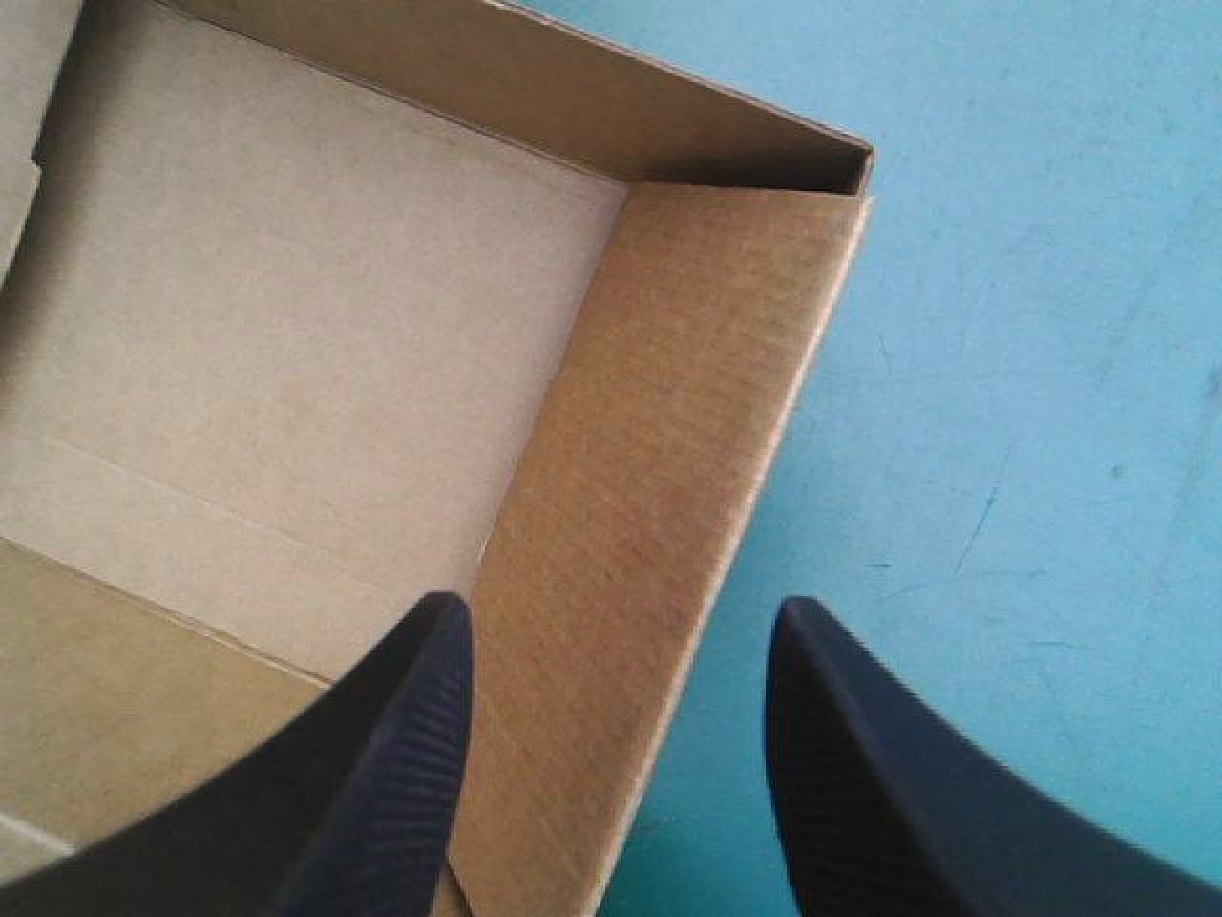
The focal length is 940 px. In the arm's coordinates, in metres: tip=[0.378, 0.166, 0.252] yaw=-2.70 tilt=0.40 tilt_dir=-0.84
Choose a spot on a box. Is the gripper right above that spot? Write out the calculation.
Box: pixel (405, 297)
Spot straight below the gripper: (650, 587)
Error right in the image ≈ -0.083 m
Error up in the image ≈ 0.070 m
Image right, in the arm's axes = (cos(yaw), sin(yaw)) = (cos(-2.70), sin(-2.70)) = (-0.904, -0.427)
Image up, in the arm's axes = (-sin(yaw), cos(yaw)) = (0.427, -0.904)
Move = error right × image right + error up × image up = -0.083 × (-0.904, -0.427) + 0.070 × (0.427, -0.904) = (0.105, -0.028) m
Goal = tip + move = (0.378, 0.166) + (0.105, -0.028) = (0.483, 0.138) m
Length of the move = √(0.105² + (-0.028)²) = 0.109 m
Lined up (within 0.02 m)? 0.109 ≥ 0.02, so no
